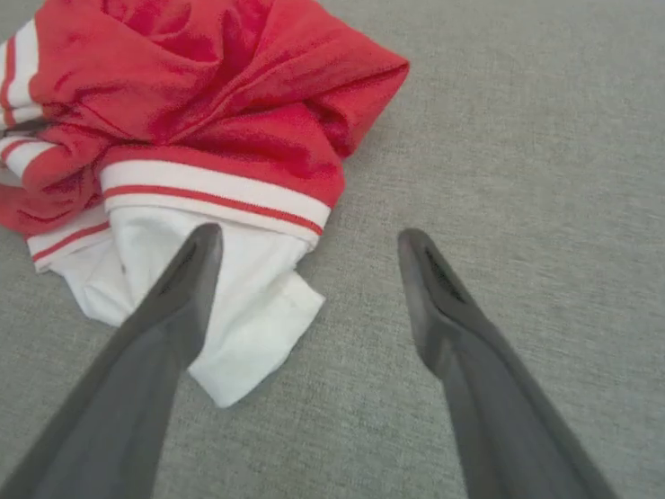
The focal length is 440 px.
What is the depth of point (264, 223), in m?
0.158
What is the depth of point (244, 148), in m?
0.166
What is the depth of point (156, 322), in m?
0.079
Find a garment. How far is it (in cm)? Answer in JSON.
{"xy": [204, 75], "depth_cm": 15.2}
